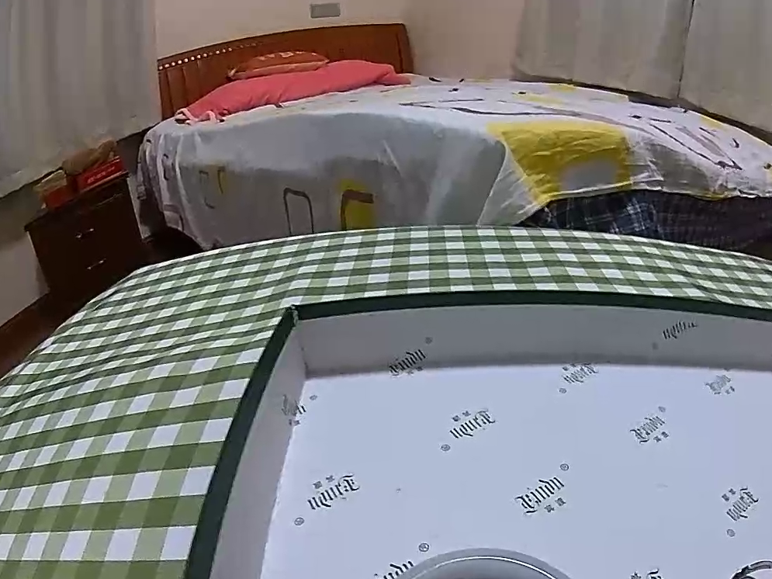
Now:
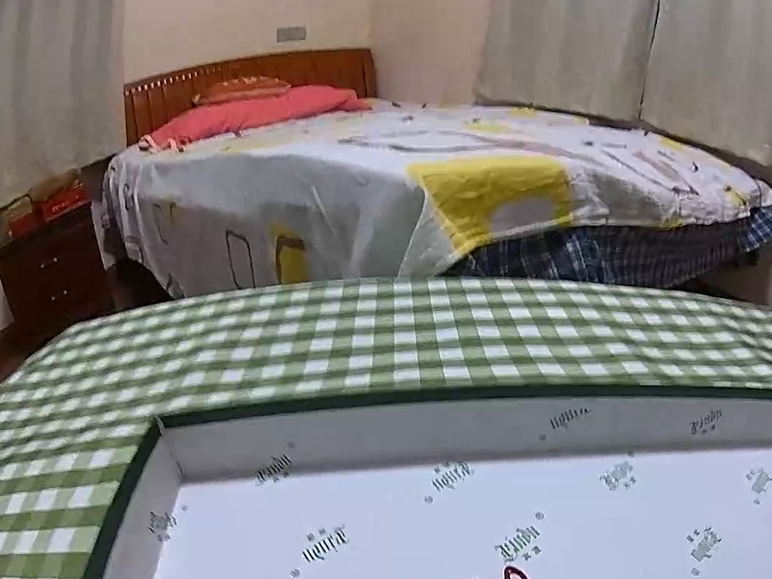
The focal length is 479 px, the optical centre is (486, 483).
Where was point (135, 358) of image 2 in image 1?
[218, 289]
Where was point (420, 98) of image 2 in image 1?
[458, 73]
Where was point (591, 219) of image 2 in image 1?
[649, 184]
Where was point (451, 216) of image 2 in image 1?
[529, 171]
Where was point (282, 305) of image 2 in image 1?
[369, 244]
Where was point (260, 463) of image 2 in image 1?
[393, 358]
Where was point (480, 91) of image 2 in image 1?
[519, 67]
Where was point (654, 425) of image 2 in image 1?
[746, 345]
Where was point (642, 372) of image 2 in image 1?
hidden
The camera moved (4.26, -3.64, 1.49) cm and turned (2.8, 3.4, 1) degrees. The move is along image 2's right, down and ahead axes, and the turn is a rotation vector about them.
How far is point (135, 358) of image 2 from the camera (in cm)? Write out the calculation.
Match in image 1: (218, 289)
Lens distortion: too large to triangulate
Estimated depth: about 29.1 cm
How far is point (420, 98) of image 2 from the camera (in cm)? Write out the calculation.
Match in image 1: (458, 73)
Lens distortion: too large to triangulate
Estimated depth: about 183.6 cm
